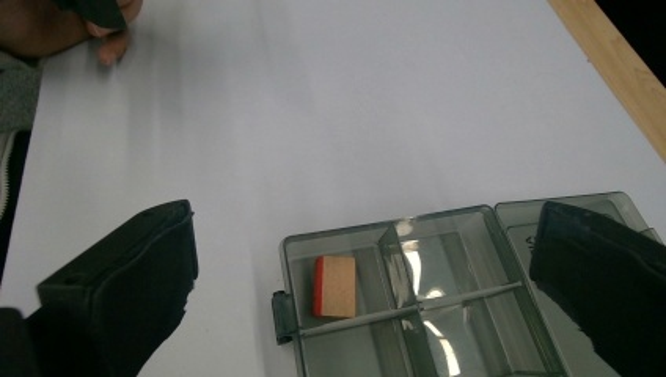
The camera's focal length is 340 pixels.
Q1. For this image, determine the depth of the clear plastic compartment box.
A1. 23 centimeters

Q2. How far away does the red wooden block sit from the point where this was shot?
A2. 20 centimeters

